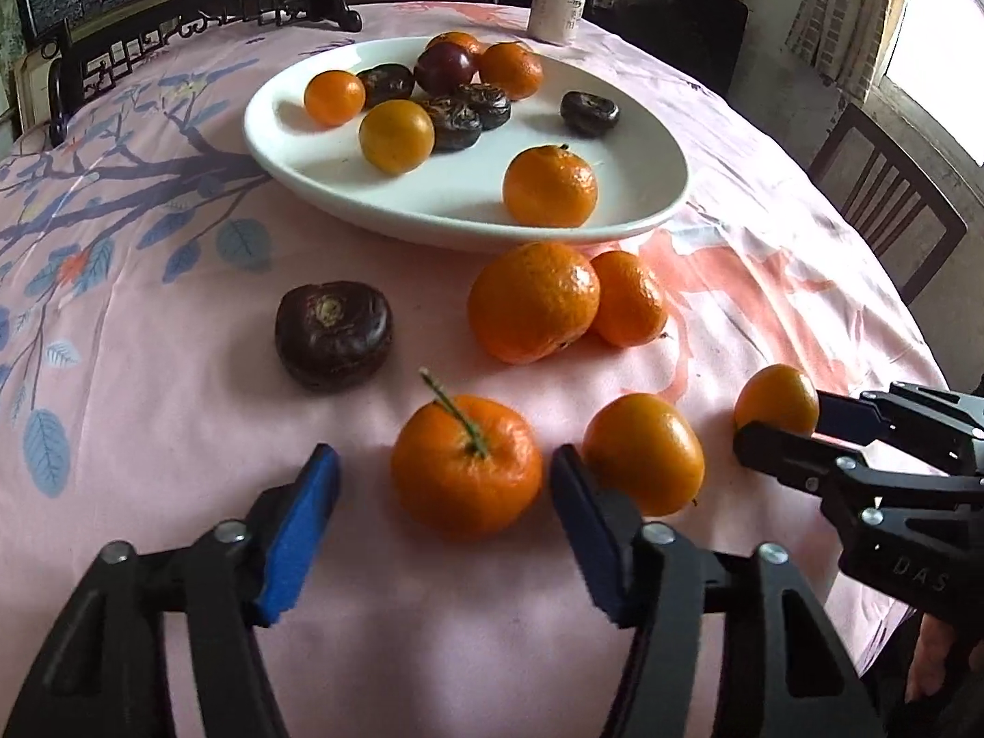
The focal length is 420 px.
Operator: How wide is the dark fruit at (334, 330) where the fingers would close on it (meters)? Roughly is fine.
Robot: About 0.04m
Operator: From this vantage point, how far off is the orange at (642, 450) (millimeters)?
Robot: About 100mm
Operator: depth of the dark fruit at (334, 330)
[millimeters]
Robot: About 130mm
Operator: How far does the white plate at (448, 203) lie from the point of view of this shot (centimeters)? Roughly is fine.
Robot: About 19cm
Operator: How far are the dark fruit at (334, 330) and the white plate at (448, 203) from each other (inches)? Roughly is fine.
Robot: About 4in
